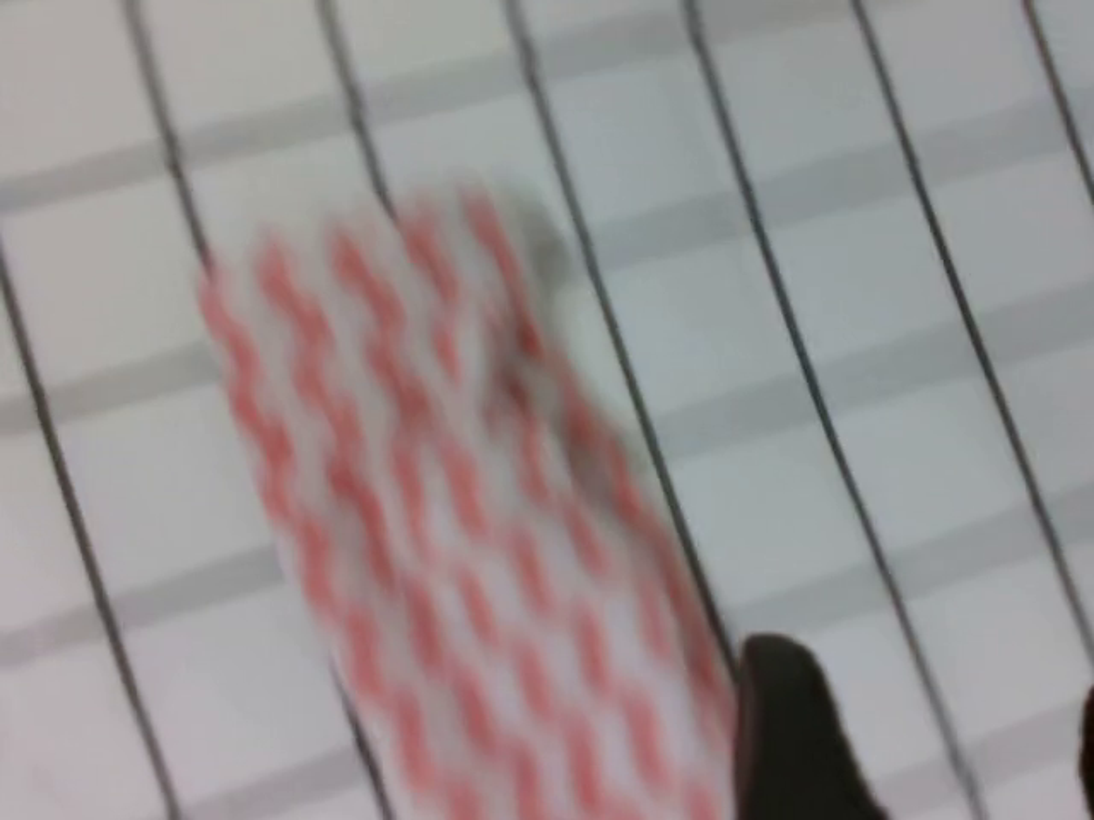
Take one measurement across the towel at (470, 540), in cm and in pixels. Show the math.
Real size ≈ 7.4 cm
Edge pixels: (317, 619), (627, 460)
Size in pixels = sqrt((627 - 317)^2 + (619 - 460)^2) = 348 px
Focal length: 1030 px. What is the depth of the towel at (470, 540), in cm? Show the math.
Depth = focal length * real size / size in pixels = 1030 * 7.4 / 348 = 21.9 cm
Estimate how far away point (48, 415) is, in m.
0.205
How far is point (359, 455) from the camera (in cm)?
21.9
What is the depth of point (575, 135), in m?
0.227
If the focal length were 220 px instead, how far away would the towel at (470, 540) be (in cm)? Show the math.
Depth = focal length * real size / size in pixels = 220 * 7.4 / 348 = 4.7 cm
